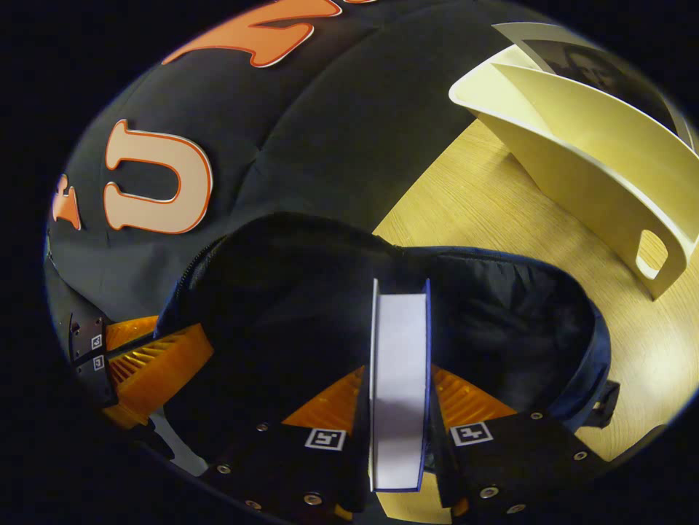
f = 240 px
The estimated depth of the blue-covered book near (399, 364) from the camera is 11.9 cm.
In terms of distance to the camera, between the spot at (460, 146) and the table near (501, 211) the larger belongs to the spot at (460, 146).
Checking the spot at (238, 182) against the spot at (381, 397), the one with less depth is the spot at (381, 397).
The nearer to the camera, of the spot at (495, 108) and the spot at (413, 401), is the spot at (413, 401).
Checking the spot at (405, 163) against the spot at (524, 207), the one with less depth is the spot at (524, 207).
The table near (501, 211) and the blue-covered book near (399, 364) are 27.6 cm apart.
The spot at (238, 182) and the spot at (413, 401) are 42.3 cm apart.
